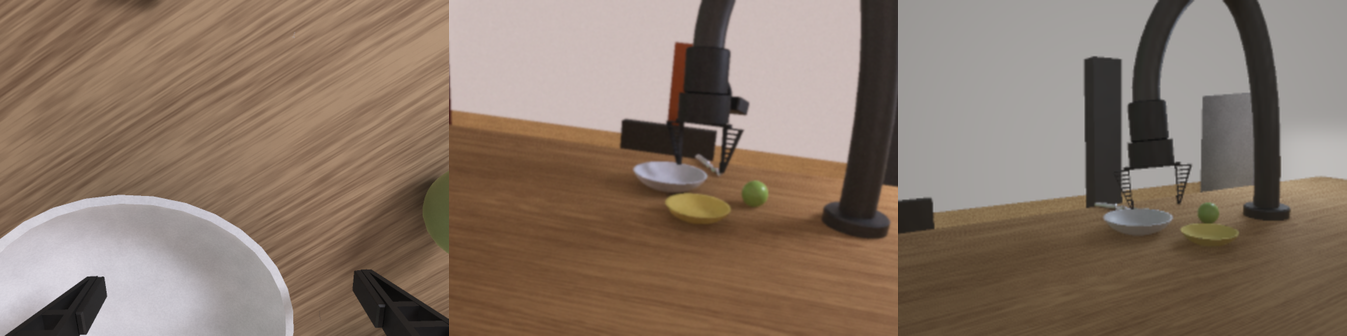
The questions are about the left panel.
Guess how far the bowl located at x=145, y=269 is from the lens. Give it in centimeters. Roughly 13.5 cm.
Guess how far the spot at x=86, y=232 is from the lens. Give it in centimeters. Roughly 12.2 cm.
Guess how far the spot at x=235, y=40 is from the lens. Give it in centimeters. Roughly 11.4 cm.
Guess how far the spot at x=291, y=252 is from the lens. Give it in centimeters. Roughly 14.3 cm.
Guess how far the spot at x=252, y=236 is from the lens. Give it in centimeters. Roughly 13.9 cm.
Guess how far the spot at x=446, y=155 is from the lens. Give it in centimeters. Roughly 13.5 cm.
